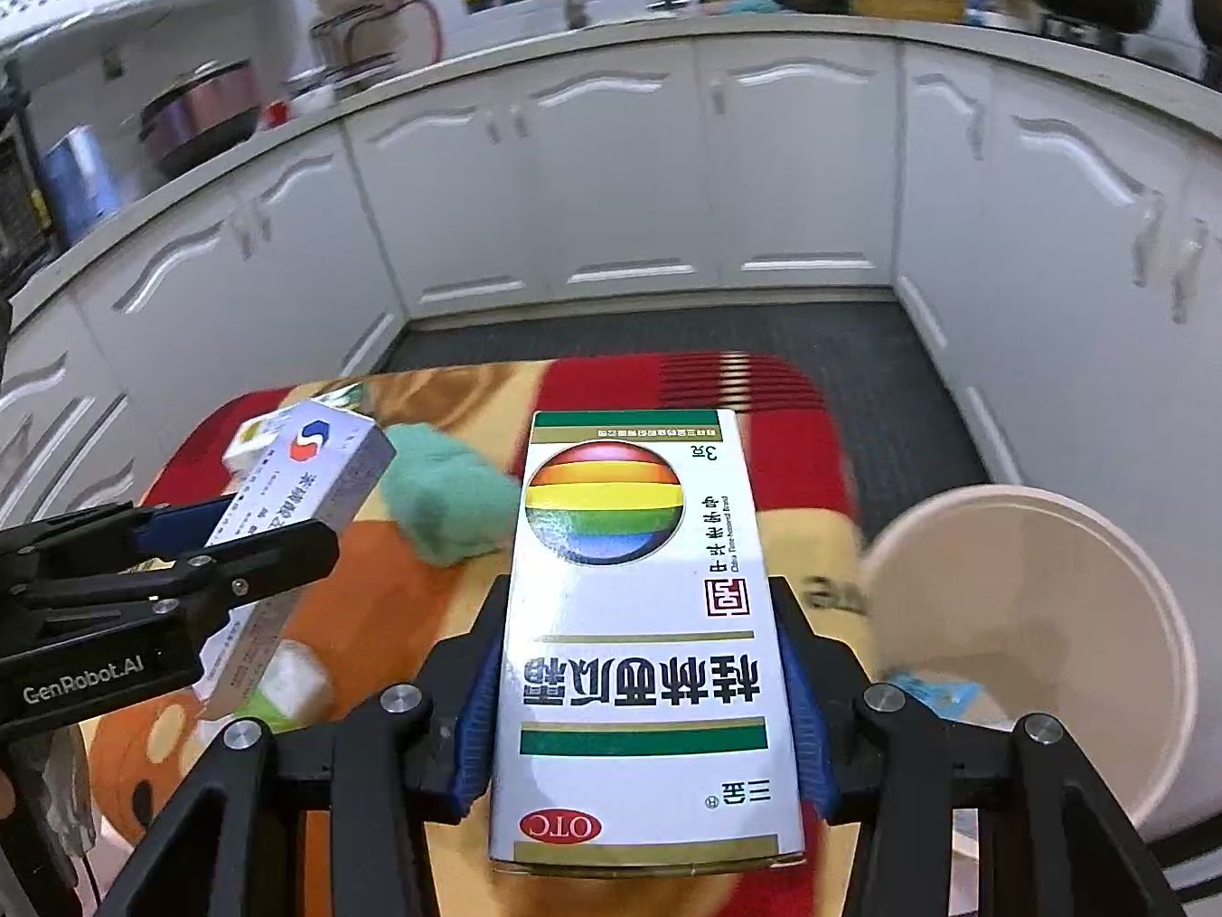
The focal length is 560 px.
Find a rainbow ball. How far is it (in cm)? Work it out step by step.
Position in the image: (603, 500)
Opposite edges: (525, 502), (682, 502)
Size in pixels = 682 − 525 = 157 px
Physical size ≈ 3.3 cm
Distance from the camera = focal length × physical size / size in pixels = 560 × 3.3 / 157 = 11.8 cm
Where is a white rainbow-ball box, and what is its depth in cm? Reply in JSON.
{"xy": [643, 724], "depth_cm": 8.5}
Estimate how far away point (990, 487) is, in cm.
33.9
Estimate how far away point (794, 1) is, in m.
1.067
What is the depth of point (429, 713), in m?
0.073
